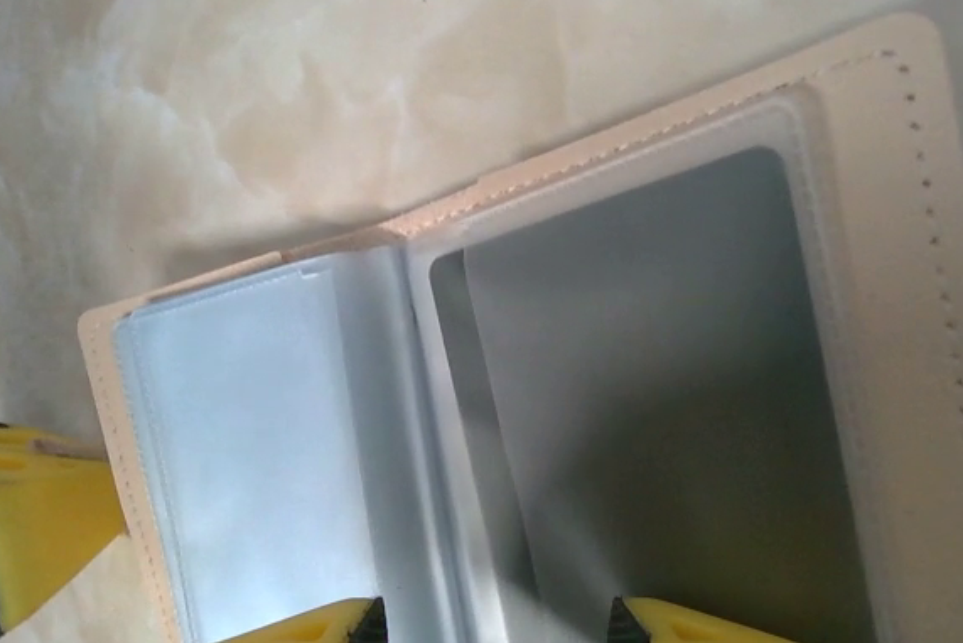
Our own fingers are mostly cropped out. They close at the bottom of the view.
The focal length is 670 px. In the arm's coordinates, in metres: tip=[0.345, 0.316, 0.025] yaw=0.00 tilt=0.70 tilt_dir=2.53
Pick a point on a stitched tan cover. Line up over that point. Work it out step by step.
Stitched tan cover: at (938, 486)
Spot straight below the gripper: (545, 602)
Offset right in the image ~ 0.050 m
Offset up in the image ~ 0.024 m
Image right, in the arm's axes = (cos(yaw), sin(yaw)) = (cos(0.00), sin(0.00)) = (1.000, 0.000)
Image up, in the arm's axes = (-sin(yaw), cos(yaw)) = (0.000, 1.000)
Move = offset right * image right + offset up * image up = 0.050 * (1.000, 0.000) + 0.024 * (0.000, 1.000) = (0.050, 0.024) m
Target = tip + move = (0.345, 0.316) + (0.050, 0.024) = (0.395, 0.340) m
Distance to move = sqrt(0.050**2 + 0.024**2) = 0.055 m
Lined up to begin with (within 0.02 m)? 0.055 >= 0.02, so no
